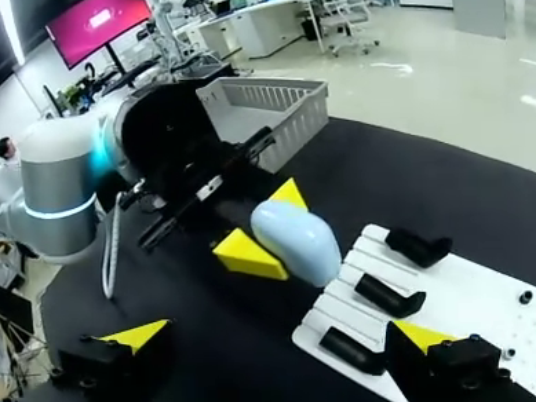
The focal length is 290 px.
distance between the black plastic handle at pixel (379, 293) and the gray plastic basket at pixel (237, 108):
57.1 cm.
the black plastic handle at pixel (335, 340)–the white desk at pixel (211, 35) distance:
414.4 cm.
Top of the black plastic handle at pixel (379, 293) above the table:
3.6 cm.
